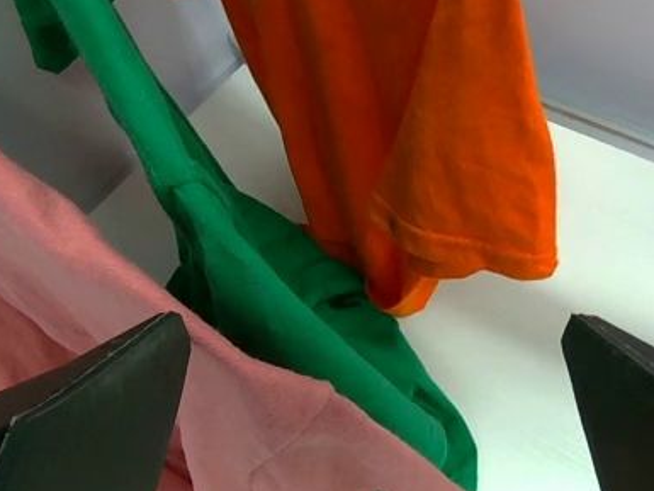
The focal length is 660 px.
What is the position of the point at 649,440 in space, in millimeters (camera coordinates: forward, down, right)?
(101, 31, 52)

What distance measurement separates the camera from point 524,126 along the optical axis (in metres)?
0.285

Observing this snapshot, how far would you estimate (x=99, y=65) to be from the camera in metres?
0.192

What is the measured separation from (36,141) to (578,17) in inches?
21.78

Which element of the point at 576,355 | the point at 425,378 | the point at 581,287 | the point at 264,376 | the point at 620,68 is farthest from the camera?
the point at 620,68

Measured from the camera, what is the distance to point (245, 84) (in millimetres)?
781

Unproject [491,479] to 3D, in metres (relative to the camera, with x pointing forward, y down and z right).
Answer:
(0.506, 0.183, 0.129)

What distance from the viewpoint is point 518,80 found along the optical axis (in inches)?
10.79

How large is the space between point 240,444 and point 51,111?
0.537 m

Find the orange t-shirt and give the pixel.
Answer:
(367,53)

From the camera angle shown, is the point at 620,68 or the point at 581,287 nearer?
the point at 581,287

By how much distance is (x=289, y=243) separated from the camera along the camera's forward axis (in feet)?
1.892

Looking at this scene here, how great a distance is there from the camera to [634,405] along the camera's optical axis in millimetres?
108

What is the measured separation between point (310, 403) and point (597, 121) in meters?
0.656

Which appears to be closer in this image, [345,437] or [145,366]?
[145,366]

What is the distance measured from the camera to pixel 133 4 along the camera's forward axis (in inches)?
26.30

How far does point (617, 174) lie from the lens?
2.128 ft
